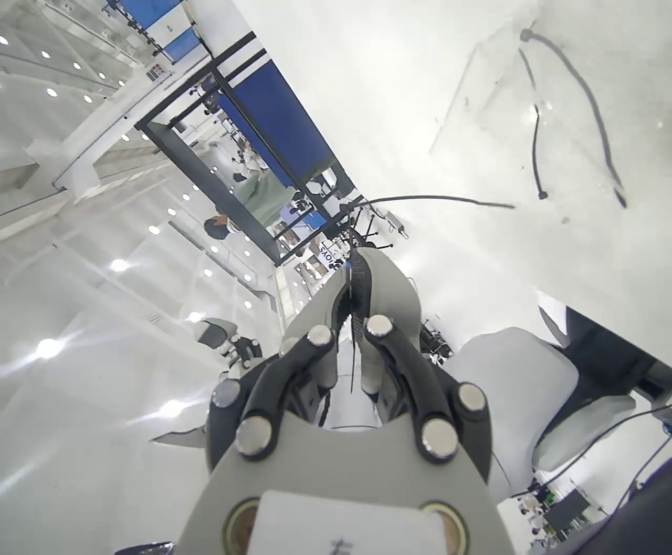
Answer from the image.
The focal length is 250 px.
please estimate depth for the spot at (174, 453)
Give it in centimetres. 272.8
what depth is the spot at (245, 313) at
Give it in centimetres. 541.7
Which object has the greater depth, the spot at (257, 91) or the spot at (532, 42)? spot at (257, 91)
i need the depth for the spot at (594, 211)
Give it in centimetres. 15.1
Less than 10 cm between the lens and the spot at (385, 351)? yes
